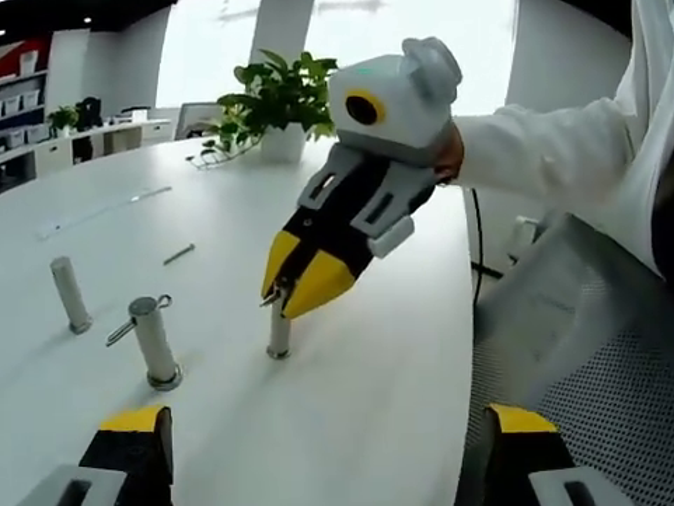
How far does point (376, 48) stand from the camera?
210.3 centimetres

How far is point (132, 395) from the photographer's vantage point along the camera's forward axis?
14.8cm

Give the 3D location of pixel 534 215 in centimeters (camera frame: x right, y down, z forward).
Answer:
(160.2, -34.5, 202.0)

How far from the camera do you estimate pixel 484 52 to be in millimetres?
1795

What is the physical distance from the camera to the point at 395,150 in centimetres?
18.5

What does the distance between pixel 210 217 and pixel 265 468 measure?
37.3 cm

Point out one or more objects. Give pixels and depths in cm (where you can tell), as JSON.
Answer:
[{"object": "mesh chair", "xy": [583, 362]}, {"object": "potted plant", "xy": [276, 96], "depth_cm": 75.6}]

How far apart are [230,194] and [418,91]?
460mm

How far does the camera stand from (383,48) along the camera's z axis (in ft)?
6.831

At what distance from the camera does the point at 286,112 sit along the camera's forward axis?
753 mm

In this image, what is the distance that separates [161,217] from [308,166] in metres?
0.569

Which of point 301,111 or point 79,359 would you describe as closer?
point 79,359

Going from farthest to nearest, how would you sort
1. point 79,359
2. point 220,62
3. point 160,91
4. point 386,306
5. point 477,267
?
1. point 160,91
2. point 220,62
3. point 477,267
4. point 386,306
5. point 79,359

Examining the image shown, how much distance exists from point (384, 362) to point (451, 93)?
206 millimetres

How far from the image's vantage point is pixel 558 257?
0.812 feet

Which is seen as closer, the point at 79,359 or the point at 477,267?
the point at 79,359

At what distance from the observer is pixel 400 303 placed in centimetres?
31.1

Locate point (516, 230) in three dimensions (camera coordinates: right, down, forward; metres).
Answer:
(1.134, -0.166, 1.636)
